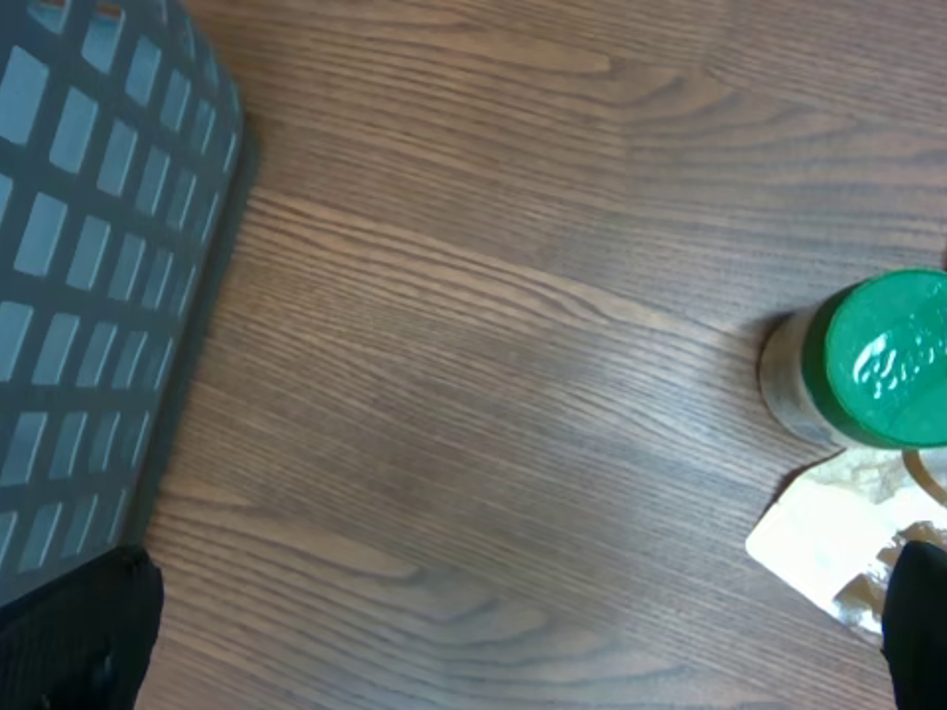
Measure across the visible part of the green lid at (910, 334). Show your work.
Actual span ≈ 6.3 cm
Edges: (910, 271), (910, 446)
Span in the image = 446 - 271 = 175 px
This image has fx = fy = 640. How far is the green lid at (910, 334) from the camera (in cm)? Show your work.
Depth = focal length * actual span / span in the image = 640 * 6.3 / 175 = 23.0 cm
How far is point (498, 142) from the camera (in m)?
0.342
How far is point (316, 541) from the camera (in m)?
0.328
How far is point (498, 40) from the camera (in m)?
0.349
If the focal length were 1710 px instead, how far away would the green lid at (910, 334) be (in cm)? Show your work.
Depth = focal length * actual span / span in the image = 1710 * 6.3 / 175 = 61.6 cm
